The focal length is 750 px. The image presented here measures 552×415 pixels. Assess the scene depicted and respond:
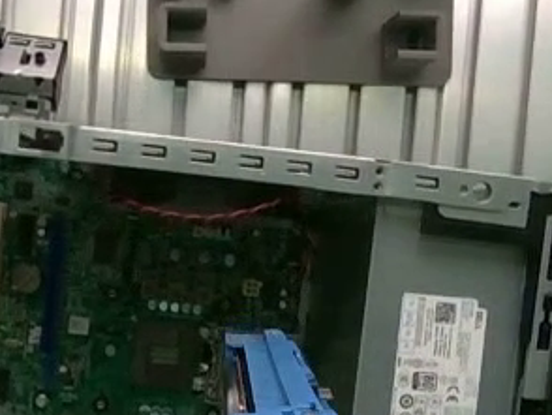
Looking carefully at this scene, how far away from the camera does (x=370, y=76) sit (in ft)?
1.685

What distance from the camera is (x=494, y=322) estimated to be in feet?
1.195

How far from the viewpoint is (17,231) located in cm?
47.2

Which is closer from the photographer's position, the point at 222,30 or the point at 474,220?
the point at 474,220

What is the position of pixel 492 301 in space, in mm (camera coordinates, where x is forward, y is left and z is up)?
(364, -105, -46)

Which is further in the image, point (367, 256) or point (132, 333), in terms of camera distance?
point (132, 333)

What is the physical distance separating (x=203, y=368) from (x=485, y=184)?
23.0 cm

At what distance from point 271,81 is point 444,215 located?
20.0cm

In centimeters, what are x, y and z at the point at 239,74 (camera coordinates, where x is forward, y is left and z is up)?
(50.2, 2.5, 8.9)

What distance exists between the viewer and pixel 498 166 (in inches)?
20.80

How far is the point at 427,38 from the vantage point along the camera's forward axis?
49.5 centimetres

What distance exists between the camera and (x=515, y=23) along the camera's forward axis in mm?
531

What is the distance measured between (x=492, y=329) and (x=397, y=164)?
9.5 centimetres

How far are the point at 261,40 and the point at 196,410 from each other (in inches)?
9.87

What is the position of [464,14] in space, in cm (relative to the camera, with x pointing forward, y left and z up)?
(52.8, -13.0, 13.3)

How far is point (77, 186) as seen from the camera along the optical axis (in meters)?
0.479

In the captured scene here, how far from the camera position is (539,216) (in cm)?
35.7

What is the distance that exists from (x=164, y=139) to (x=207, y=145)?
1.9cm

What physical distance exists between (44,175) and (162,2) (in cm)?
13.8

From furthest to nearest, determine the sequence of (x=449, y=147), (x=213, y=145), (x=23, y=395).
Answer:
(x=449, y=147) → (x=23, y=395) → (x=213, y=145)

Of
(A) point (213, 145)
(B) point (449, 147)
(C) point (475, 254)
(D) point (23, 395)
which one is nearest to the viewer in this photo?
(A) point (213, 145)

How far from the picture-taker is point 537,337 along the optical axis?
35.7 cm

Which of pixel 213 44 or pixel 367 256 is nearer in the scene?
pixel 367 256
